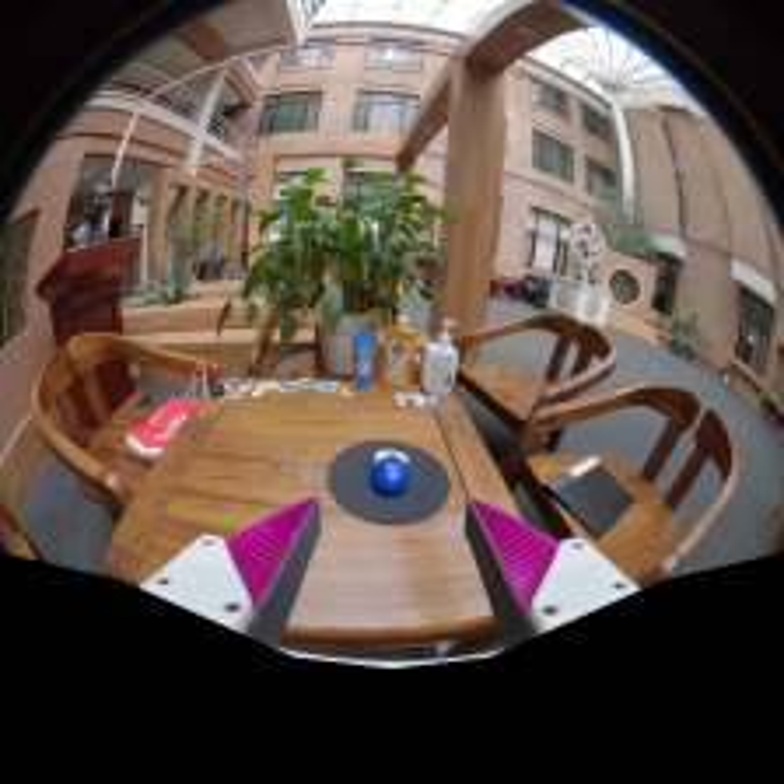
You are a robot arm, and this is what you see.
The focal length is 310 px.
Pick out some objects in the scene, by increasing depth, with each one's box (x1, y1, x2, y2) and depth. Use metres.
1. blue computer mouse: [371, 452, 410, 497]; 0.487 m
2. round black mat: [329, 441, 448, 525]; 0.521 m
3. red paper bag: [126, 399, 200, 462]; 0.634 m
4. black laptop: [546, 455, 634, 539]; 0.701 m
5. yellow pump bottle: [382, 308, 416, 392]; 0.750 m
6. blue tube: [354, 329, 378, 392]; 0.750 m
7. white pump bottle: [420, 318, 458, 396]; 0.787 m
8. wooden chair: [455, 312, 620, 434]; 1.259 m

